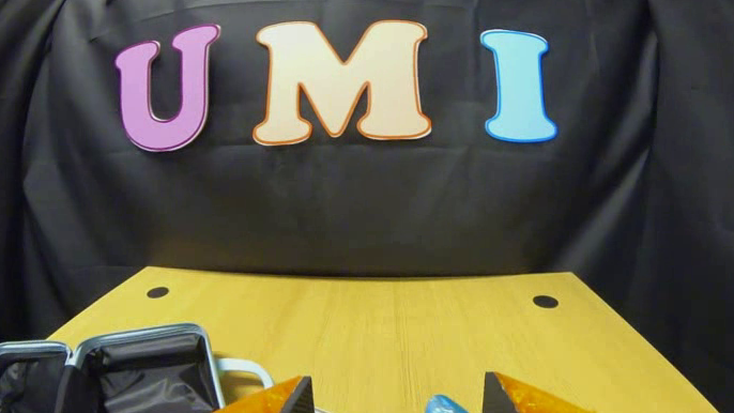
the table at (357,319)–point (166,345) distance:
13.8in
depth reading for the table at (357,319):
24.3in
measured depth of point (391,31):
26.5in
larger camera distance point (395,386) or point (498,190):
point (498,190)
